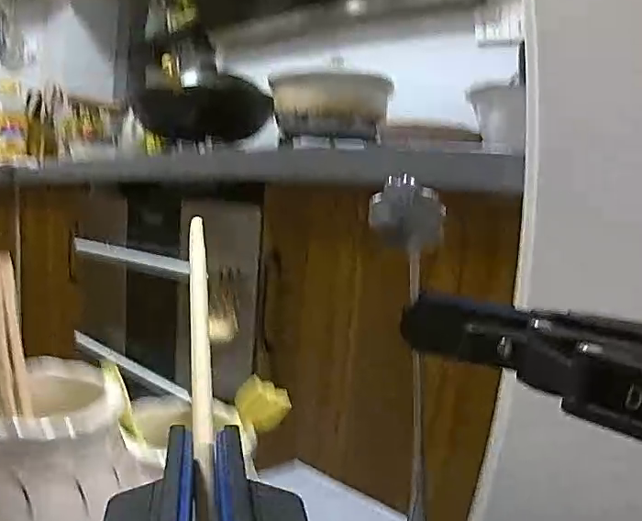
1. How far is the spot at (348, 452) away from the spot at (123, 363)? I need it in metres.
Roughly 0.521 metres.
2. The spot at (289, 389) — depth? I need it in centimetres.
Roughly 79.0 centimetres.
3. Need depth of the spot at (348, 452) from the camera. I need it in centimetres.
Roughly 71.5 centimetres.
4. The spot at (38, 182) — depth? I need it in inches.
Roughly 54.3 inches.
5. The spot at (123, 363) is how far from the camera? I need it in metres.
Roughly 1.022 metres.
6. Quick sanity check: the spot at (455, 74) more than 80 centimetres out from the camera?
Yes.
